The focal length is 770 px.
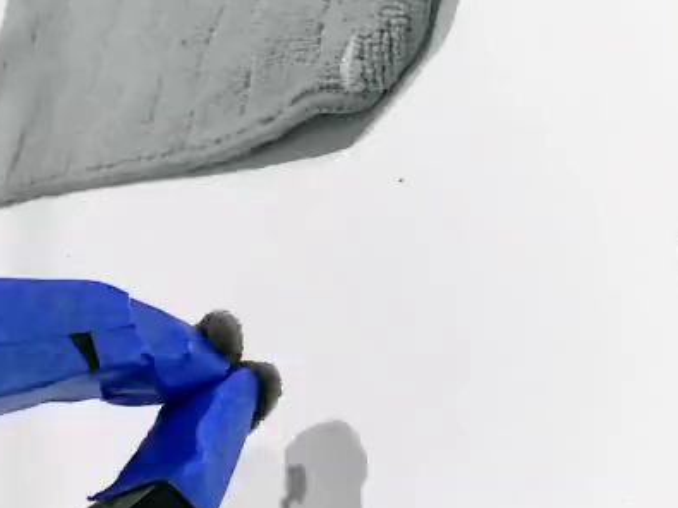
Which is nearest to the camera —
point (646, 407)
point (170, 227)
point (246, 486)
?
point (646, 407)

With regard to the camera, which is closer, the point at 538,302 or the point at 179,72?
the point at 538,302

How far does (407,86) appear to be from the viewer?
0.180m

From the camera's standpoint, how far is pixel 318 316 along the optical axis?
17.3 cm

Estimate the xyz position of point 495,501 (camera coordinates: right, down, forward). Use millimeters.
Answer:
(26, 42, 129)

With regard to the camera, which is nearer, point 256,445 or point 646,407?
point 646,407

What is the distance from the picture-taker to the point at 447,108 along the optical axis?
0.554ft

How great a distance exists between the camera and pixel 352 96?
181mm

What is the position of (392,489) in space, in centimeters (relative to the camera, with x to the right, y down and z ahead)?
(1.0, 4.4, 14.3)

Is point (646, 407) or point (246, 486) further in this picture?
point (246, 486)

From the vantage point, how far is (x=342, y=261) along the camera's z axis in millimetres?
174

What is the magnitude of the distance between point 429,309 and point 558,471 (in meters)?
0.041

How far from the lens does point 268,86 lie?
209 mm

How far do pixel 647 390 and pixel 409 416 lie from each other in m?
0.044

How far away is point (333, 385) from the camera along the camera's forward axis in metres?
0.162

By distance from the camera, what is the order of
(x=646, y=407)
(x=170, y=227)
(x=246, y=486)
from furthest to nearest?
(x=170, y=227) → (x=246, y=486) → (x=646, y=407)

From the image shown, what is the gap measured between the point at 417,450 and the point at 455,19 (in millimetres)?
96

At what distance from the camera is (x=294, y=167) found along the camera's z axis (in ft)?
0.649

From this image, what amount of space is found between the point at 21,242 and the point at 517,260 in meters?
0.221

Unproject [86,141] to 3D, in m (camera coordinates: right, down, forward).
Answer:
(-0.093, -0.041, 0.285)

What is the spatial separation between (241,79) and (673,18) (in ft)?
0.392

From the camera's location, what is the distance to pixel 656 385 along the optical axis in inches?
4.69

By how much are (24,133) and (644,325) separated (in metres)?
0.286
